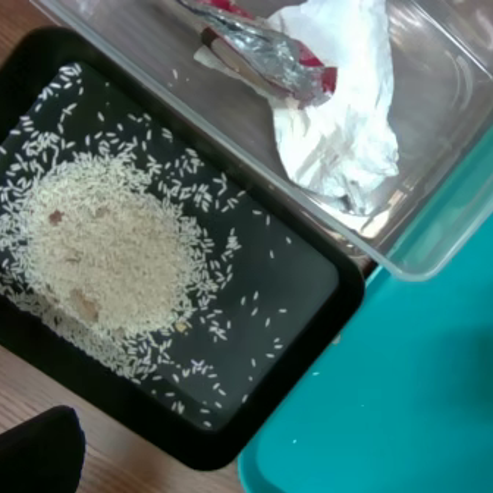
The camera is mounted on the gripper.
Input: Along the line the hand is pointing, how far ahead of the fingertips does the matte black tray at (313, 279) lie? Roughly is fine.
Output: 254mm
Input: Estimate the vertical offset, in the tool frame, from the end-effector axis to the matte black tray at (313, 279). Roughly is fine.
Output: down: 99mm
